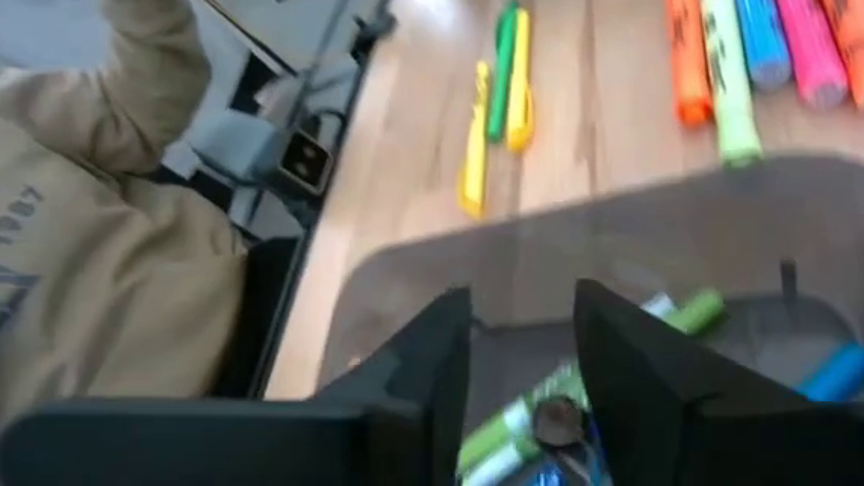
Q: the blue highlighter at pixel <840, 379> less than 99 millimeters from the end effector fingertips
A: Nope
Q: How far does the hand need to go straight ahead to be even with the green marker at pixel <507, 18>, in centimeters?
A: Roughly 31.7 centimeters.
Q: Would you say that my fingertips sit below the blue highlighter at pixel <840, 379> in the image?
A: Nope.
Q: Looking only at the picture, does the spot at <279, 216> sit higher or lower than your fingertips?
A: Higher.
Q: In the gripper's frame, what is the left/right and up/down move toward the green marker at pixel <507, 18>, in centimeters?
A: Right 1.7 centimeters; up 6.7 centimeters.
